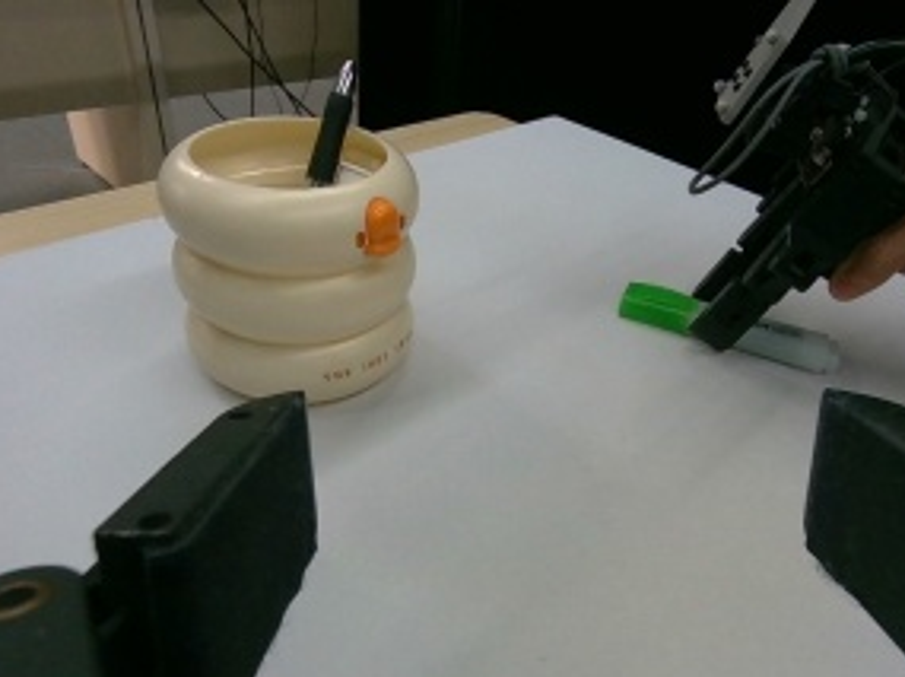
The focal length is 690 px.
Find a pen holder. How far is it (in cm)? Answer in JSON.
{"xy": [290, 252], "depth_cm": 25.4}
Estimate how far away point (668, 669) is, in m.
0.227
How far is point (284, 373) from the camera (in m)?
0.287
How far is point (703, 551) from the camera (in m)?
0.267
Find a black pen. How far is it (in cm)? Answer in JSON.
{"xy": [322, 166], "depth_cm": 29.0}
